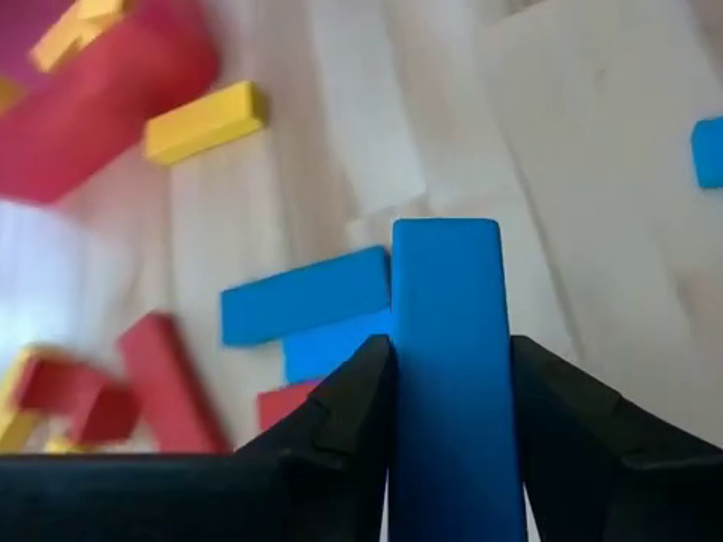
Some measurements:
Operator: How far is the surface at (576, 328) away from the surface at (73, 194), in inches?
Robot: It's about 13.0 inches.
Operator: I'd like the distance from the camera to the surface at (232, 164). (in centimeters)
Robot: Depth: 29.5 centimeters.
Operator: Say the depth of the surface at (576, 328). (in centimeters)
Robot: About 19.1 centimeters.
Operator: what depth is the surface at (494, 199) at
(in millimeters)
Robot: Its depth is about 220 millimeters.
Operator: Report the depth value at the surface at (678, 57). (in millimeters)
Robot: 202 millimeters, roughly.
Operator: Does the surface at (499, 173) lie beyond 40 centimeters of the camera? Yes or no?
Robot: no
